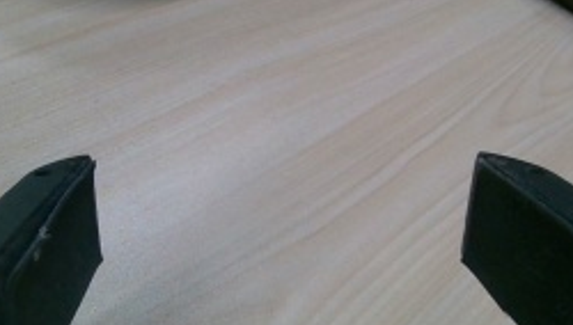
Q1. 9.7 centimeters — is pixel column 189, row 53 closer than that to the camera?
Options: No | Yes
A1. No

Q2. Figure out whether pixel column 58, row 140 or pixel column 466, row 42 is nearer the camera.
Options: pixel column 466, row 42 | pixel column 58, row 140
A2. pixel column 58, row 140

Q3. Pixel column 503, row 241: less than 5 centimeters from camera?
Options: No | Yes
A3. No

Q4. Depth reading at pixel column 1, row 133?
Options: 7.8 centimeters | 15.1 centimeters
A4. 15.1 centimeters

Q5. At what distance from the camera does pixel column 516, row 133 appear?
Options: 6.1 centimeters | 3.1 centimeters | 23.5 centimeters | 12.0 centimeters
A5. 23.5 centimeters

